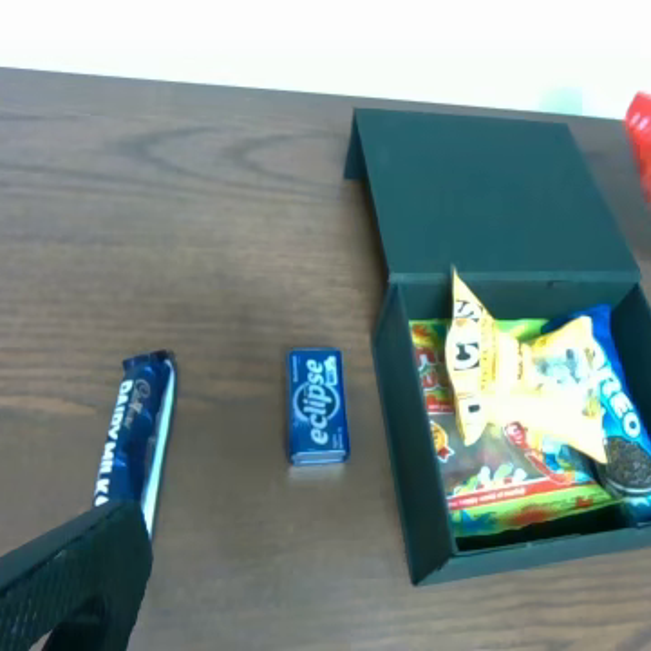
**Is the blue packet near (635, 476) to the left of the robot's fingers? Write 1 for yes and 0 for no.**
0

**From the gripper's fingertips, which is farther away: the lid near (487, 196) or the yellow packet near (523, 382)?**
the lid

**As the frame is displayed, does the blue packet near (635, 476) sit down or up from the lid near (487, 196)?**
down

